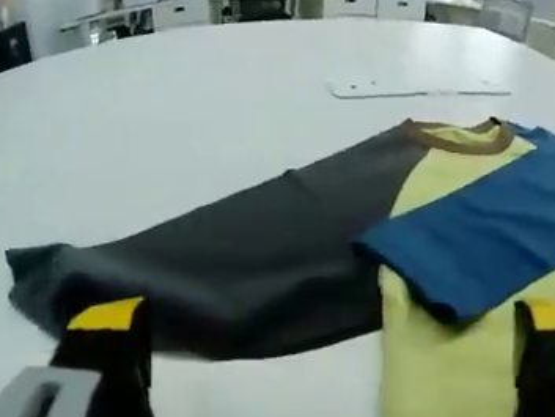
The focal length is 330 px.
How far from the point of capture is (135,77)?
20.13 inches

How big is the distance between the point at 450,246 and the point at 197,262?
158 millimetres

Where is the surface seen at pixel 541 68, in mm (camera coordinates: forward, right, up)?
(533, 601, 310)

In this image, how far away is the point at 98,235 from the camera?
0.742 ft

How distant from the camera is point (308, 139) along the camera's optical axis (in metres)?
0.31

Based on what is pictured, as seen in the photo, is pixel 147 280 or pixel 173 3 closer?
pixel 147 280

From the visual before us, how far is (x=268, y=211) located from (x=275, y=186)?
31mm

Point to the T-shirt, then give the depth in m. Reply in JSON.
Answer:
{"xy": [442, 269], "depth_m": 0.178}

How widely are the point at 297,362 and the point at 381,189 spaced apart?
0.477 feet

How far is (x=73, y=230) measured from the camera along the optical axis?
0.756 feet

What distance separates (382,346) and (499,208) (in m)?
0.14

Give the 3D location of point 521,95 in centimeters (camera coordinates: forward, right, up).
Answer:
(40.0, 38.4, 17.3)

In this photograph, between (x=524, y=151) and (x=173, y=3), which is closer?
(x=524, y=151)

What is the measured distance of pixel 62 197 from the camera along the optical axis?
0.26 metres

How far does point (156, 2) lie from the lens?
1797 millimetres

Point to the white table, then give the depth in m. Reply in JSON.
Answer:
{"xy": [126, 126], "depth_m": 0.362}

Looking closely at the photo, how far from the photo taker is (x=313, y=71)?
47.4 centimetres

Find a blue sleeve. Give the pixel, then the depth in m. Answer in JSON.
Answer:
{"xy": [502, 222], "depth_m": 0.199}

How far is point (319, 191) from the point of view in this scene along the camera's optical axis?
0.25 m

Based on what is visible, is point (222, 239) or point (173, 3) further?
point (173, 3)
